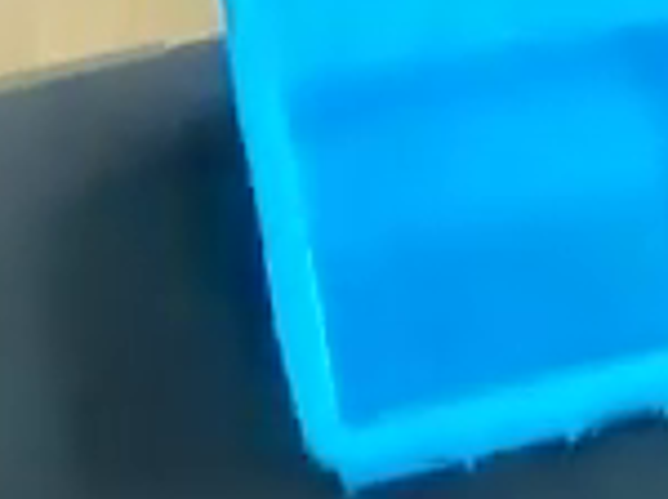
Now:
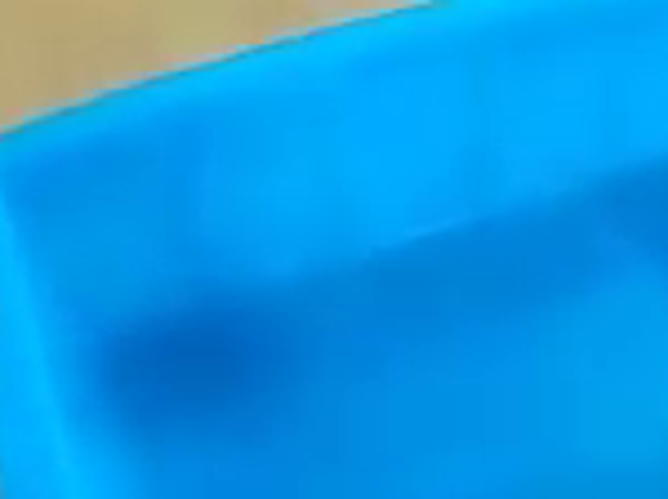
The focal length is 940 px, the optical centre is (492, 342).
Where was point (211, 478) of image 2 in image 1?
[339, 170]
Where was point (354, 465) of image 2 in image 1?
[428, 172]
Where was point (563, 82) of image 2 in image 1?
out of view
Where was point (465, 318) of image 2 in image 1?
[508, 99]
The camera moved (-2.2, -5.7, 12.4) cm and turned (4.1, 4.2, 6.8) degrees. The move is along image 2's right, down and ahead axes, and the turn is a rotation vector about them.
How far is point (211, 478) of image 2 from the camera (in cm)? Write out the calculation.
In image 1: (339, 170)
Lens distortion: too large to triangulate
Depth by eye ≈ 18.9 cm
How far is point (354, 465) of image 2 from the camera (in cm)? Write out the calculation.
In image 1: (428, 172)
Lens distortion: small
Corrected for the turn = (428, 172) rotated by (-4.1, -4.2, -6.8) degrees = (344, 252)
Parallax in y = 252 - 465 = -213 px
Pixels from centre = 252 - 342 = -90 px
Depth = (focal length * move down - pixels from centre * move ahead) / parallax = (940 * (-5.7) - (-90) * 12.4) / (-213) = (-5358 - (-1116)) / (-213) = -4242 / (-213) = 19.9 cm
